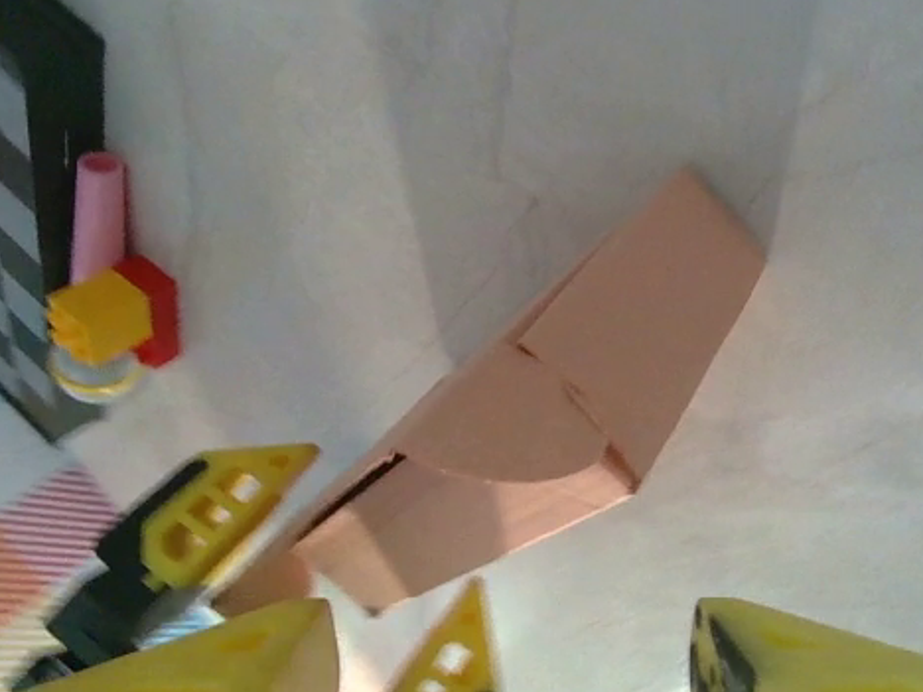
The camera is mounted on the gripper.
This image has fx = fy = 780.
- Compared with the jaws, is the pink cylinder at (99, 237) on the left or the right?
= left
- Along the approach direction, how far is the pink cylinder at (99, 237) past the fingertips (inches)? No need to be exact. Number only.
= 13
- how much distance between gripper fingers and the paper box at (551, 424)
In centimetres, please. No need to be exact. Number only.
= 6
